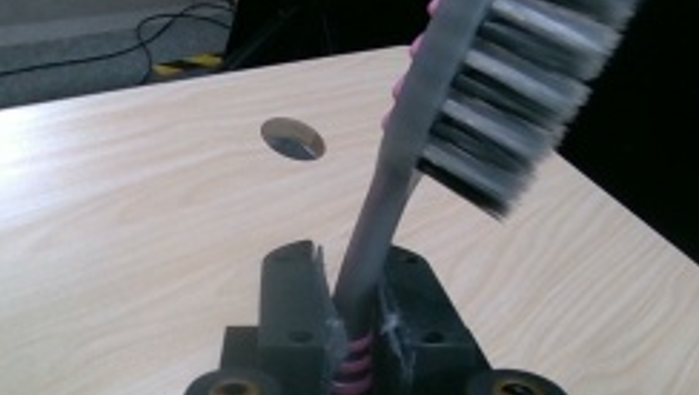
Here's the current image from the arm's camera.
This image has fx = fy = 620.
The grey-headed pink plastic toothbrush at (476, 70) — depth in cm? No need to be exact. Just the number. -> 8
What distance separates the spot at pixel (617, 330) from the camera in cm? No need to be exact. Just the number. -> 43
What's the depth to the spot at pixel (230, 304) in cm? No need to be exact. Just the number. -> 32
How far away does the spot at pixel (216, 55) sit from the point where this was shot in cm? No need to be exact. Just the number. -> 176
